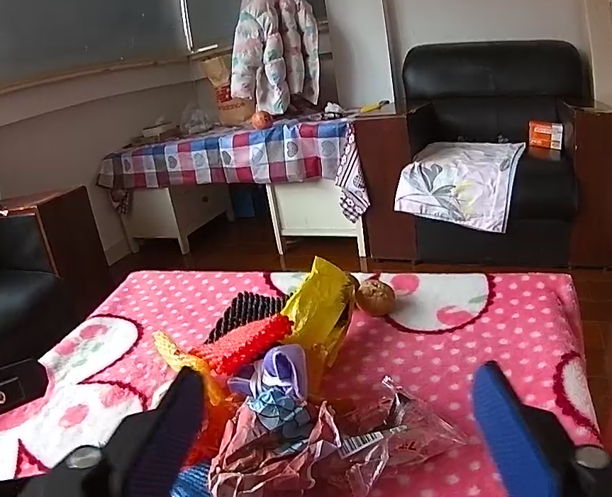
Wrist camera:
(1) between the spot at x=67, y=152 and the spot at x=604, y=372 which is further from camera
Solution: The spot at x=67, y=152 is more distant.
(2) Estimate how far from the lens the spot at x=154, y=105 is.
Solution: 2.25 metres from the camera.
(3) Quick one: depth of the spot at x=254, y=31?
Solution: 1.66 metres from the camera.
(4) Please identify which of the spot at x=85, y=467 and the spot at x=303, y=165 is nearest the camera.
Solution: Should be the spot at x=85, y=467.
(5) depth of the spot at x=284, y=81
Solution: The camera is 1.75 metres from the spot at x=284, y=81.
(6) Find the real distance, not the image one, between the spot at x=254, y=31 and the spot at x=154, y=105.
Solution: roughly 0.87 metres
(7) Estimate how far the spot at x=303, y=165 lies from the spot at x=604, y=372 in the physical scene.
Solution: roughly 1.20 metres
